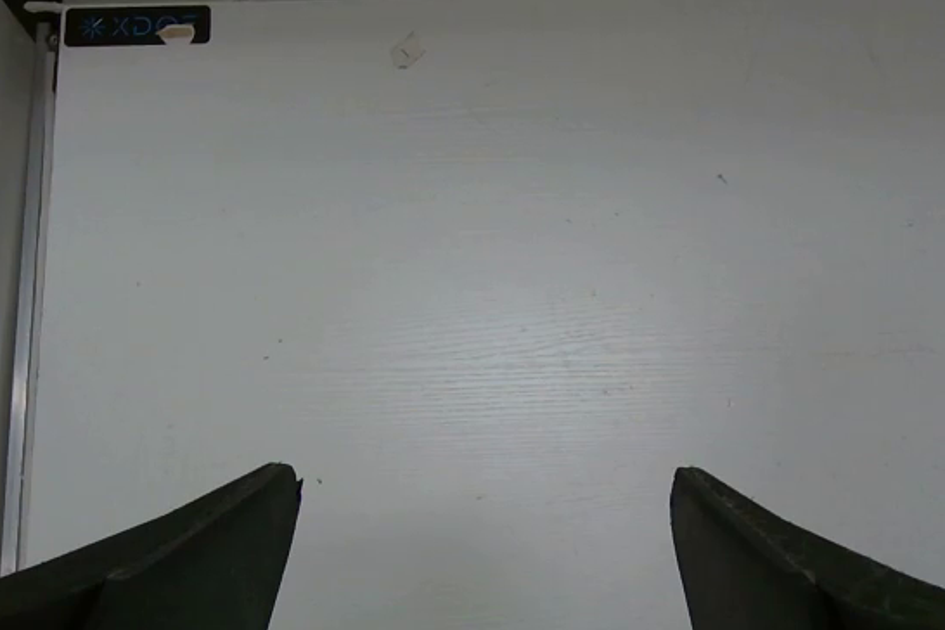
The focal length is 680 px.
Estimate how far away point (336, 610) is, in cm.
45.0
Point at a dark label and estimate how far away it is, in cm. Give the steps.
Location: (89, 26)
Opposite edges: (64, 28), (209, 24)
Size in pixels = sqrt((209 - 64)^2 + (28 - 24)^2) = 145 px
Physical size: about 11.5 cm
Depth = focal length * physical size / size in pixels = 680 * 11.5 / 145 = 53.9 cm
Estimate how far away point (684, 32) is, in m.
0.545
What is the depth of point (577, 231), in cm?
50.7
